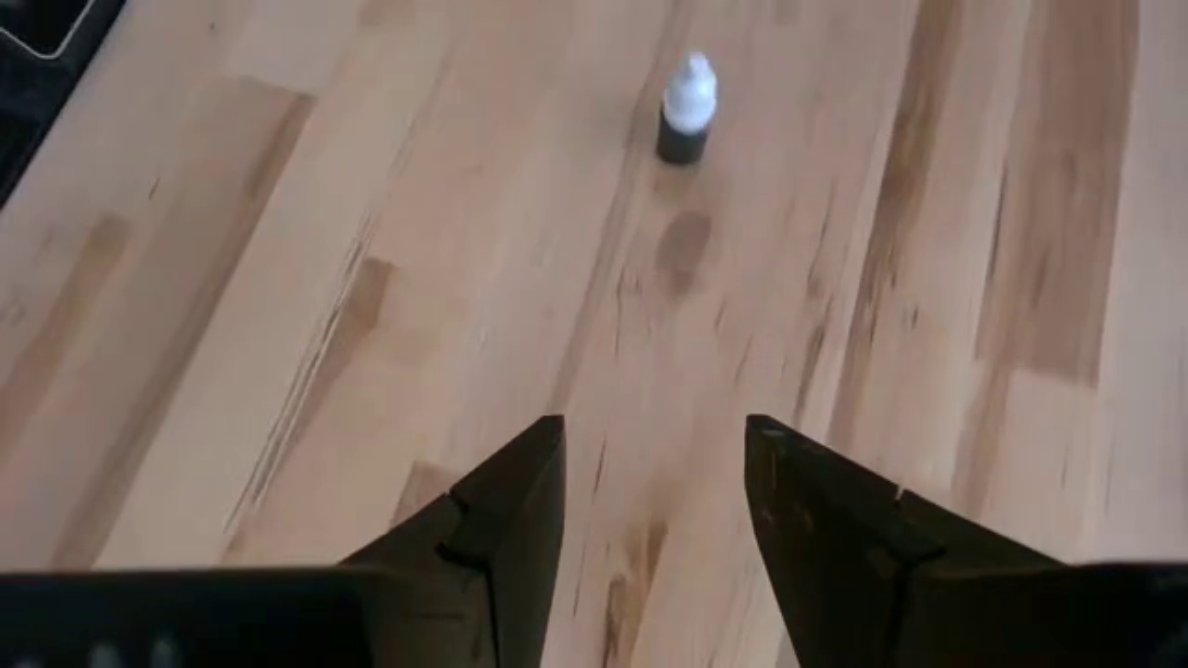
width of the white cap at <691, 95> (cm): 1.7
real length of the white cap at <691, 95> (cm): 2.4
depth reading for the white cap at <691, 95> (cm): 19.6
